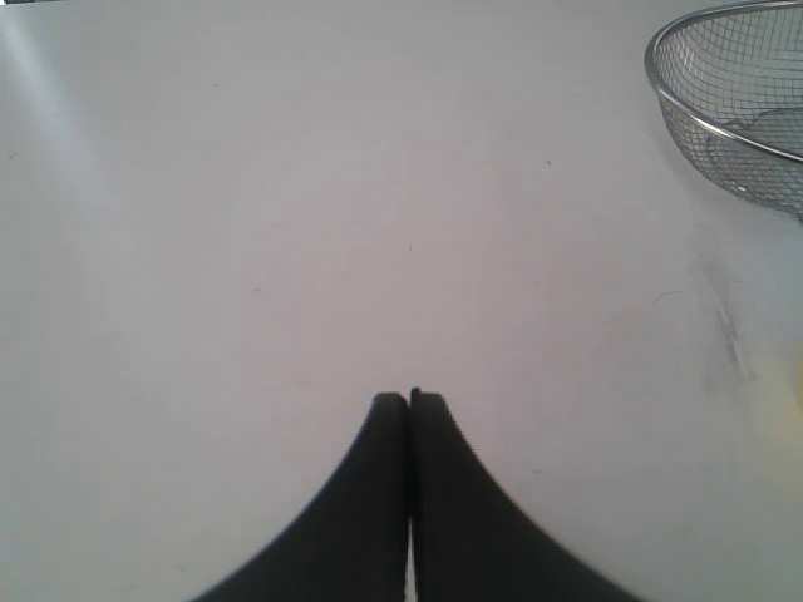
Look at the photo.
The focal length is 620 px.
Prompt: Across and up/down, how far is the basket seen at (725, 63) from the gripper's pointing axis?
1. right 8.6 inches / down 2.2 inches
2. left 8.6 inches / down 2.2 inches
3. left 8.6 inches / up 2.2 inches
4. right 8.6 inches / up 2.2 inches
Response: 4.

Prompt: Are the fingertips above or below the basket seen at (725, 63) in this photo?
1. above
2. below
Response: 2.

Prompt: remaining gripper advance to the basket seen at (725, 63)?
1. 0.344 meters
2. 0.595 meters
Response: 1.

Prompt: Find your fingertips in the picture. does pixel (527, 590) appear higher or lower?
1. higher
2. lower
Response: 2.

